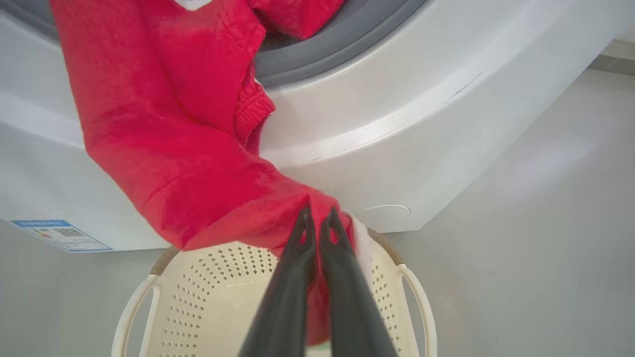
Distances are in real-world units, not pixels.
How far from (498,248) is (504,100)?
393mm

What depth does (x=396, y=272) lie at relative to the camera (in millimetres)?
291

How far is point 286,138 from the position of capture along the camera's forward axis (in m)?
0.24

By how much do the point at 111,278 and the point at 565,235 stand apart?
898mm

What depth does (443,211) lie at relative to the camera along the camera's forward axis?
51.3 cm

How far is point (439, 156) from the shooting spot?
26.9 centimetres

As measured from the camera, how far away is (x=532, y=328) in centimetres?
38.9

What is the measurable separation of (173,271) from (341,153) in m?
0.24

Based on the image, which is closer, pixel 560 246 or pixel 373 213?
pixel 373 213

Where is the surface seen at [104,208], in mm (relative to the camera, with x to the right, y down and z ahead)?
(-253, 42, 272)

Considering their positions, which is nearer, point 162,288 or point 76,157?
point 76,157

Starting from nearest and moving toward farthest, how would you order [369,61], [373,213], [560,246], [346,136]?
1. [369,61]
2. [346,136]
3. [373,213]
4. [560,246]

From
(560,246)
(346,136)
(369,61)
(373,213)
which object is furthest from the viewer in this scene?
(560,246)

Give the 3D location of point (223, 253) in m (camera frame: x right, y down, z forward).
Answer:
(-0.128, 0.110, 0.324)

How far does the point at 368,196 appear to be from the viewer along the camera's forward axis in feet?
1.06

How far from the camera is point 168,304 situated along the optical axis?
268 mm

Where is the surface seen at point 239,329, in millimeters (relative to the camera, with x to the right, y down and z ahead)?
(-117, 234, 349)

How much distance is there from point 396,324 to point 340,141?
231 millimetres

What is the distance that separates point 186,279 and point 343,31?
12.96 inches

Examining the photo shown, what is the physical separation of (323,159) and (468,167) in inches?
7.36

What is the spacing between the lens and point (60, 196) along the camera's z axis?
9.61 inches

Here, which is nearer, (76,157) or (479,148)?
(76,157)

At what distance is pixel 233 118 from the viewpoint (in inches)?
6.93
